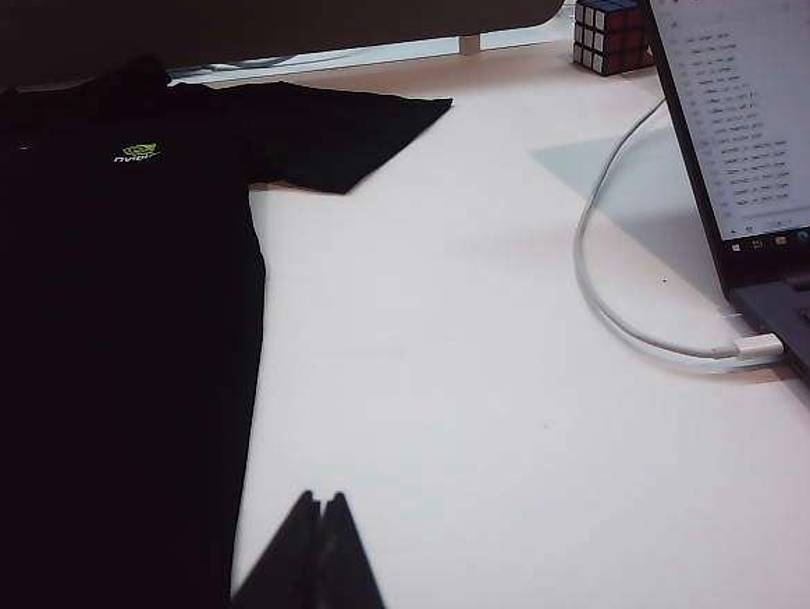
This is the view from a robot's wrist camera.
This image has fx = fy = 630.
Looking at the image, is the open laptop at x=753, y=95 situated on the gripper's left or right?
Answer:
right
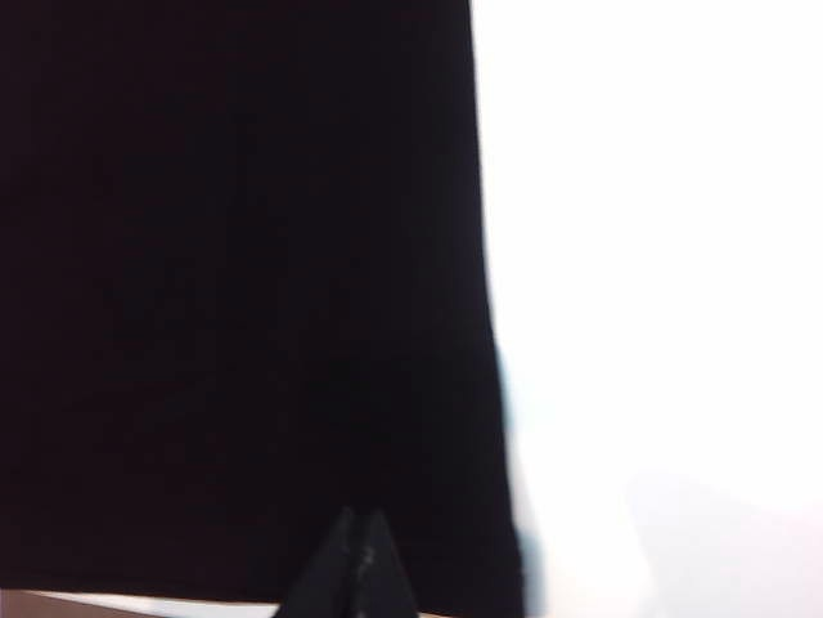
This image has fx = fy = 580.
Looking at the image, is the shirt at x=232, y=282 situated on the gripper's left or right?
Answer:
left
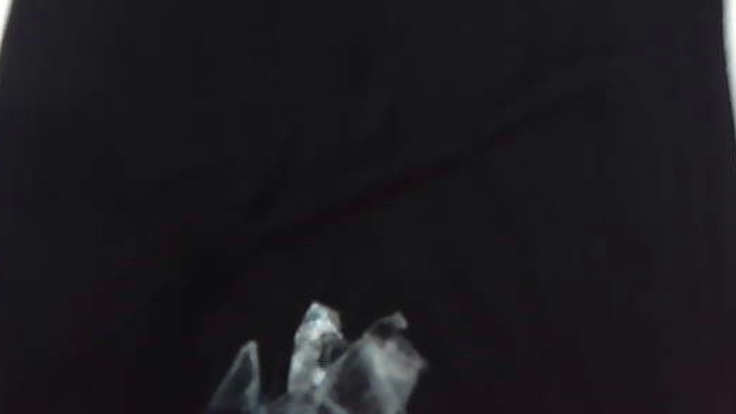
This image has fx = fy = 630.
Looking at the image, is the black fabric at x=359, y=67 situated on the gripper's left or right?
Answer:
right
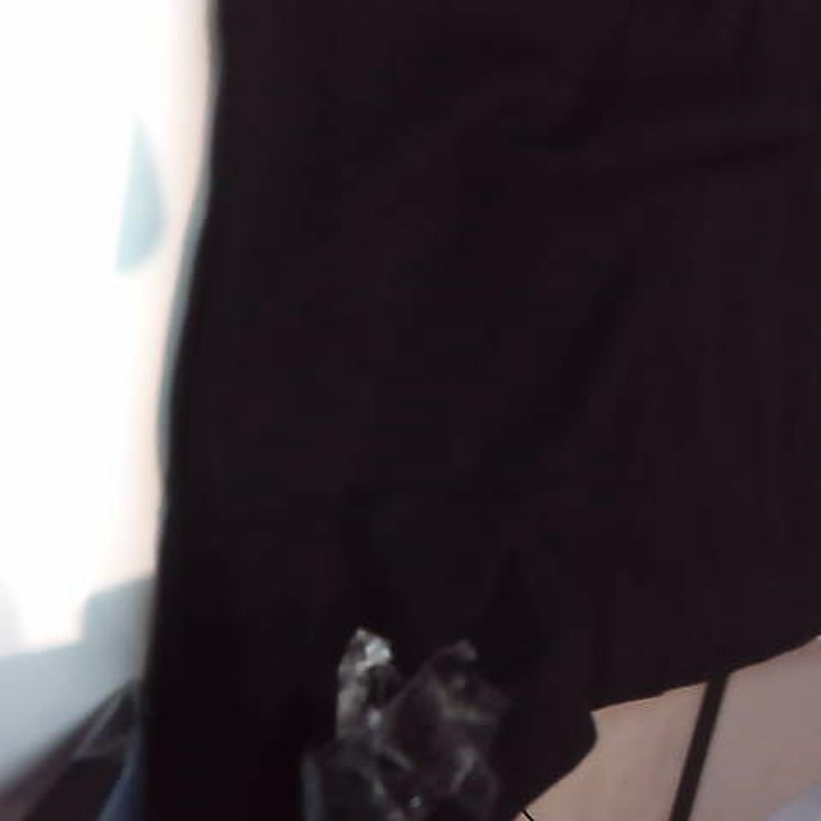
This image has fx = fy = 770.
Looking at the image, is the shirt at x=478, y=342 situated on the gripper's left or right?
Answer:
right
